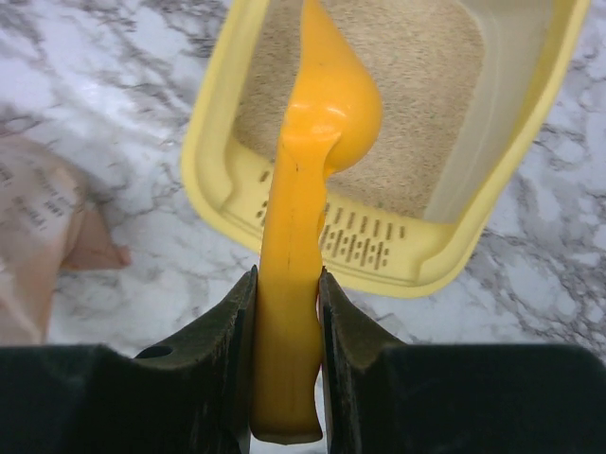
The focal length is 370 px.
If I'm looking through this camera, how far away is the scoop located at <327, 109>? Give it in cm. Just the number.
15.6

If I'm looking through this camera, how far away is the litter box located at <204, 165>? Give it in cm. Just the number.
29.8

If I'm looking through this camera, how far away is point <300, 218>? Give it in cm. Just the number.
13.8

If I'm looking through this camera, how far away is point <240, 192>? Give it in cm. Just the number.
30.5

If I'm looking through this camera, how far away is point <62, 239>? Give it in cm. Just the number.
29.1

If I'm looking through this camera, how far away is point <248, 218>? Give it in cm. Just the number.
30.9

